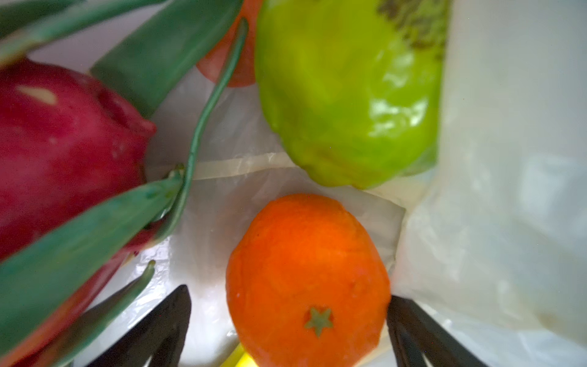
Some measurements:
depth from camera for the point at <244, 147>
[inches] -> 4.4 in
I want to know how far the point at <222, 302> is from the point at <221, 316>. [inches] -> 0.3 in
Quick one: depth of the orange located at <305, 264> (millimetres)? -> 78 mm
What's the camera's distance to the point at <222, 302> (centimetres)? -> 12.5 cm
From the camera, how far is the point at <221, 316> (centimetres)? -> 12.6 cm
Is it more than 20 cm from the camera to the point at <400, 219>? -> no
